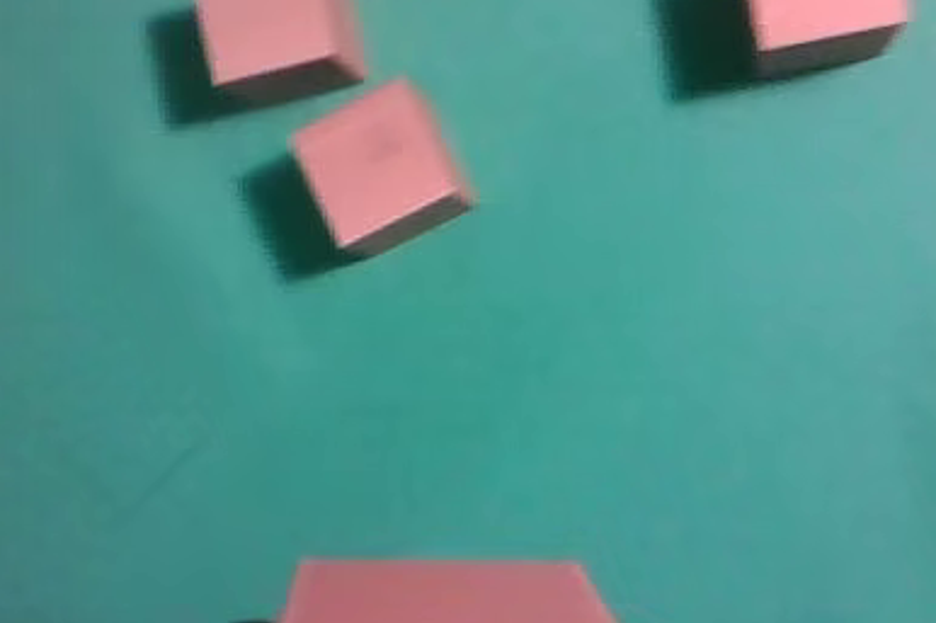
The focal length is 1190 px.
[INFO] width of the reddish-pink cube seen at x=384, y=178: 32 millimeters
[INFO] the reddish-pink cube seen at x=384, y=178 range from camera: 272 millimeters
